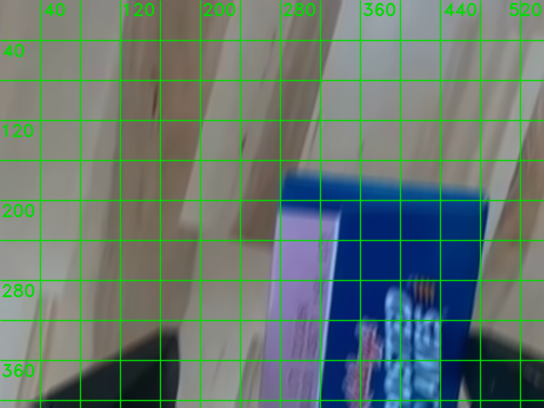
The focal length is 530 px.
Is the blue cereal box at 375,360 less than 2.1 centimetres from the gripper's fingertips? Yes.
